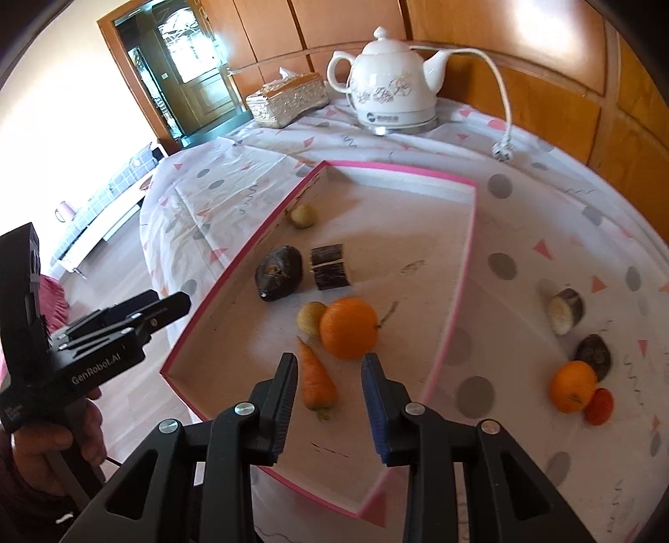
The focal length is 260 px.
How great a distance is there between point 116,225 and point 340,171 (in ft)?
8.195

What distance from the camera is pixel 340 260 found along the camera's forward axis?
0.188m

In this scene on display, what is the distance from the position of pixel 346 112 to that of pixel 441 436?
0.584m

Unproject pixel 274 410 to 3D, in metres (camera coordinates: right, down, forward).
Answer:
(-0.018, 0.039, 0.076)

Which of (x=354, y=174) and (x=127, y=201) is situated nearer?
(x=354, y=174)

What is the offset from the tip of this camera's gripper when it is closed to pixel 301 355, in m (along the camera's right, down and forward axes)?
(-0.021, 0.011, 0.055)

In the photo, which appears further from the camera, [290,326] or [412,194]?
[412,194]

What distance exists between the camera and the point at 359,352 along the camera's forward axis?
0.526ft

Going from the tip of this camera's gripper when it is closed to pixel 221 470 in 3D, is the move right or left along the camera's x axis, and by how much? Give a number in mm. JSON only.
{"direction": "left", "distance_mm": 28}

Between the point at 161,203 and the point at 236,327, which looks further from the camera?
the point at 161,203

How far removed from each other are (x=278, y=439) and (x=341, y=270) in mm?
138

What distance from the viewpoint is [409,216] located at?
9.62 inches

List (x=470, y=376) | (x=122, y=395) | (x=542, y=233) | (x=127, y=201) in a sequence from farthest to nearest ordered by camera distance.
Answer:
1. (x=127, y=201)
2. (x=122, y=395)
3. (x=542, y=233)
4. (x=470, y=376)

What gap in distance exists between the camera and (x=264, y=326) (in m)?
0.212

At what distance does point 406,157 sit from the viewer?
290mm

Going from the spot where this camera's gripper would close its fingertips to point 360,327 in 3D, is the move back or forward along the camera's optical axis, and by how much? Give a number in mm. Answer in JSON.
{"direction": "forward", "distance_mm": 27}

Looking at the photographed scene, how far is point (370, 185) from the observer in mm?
285

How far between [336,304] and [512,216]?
0.725 feet

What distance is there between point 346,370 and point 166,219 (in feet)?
1.372

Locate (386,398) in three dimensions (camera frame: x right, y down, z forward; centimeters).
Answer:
(2.0, 3.7, 8.1)

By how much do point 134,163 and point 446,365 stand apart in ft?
7.894

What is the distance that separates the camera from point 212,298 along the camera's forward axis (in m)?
0.211

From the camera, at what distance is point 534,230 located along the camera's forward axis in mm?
205

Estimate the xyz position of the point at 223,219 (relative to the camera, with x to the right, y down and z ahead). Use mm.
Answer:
(-145, -99, 324)

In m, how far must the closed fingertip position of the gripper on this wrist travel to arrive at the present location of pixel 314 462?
0.080

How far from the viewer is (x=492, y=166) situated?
233 millimetres

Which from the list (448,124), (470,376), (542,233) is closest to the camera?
(470,376)
